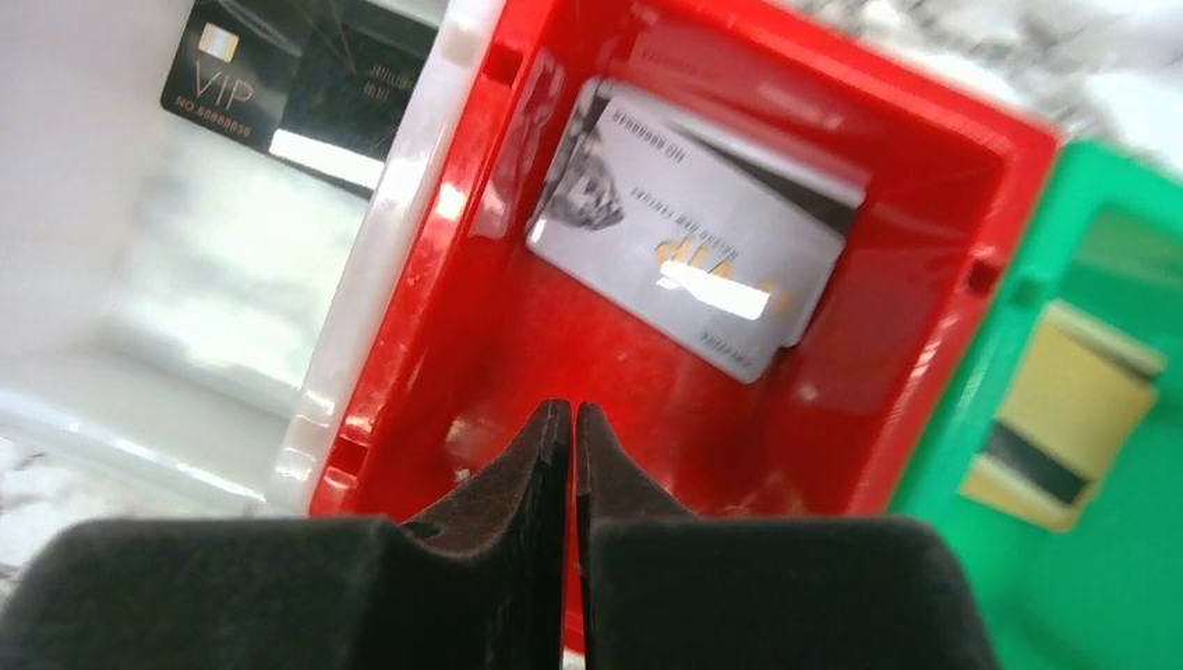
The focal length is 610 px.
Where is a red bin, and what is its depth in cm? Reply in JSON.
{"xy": [502, 338], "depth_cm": 20.4}
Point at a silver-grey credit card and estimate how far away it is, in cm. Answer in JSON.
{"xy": [671, 224], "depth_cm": 18.8}
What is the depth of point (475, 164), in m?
0.125
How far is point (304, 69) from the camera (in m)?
0.192
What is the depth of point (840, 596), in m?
0.031
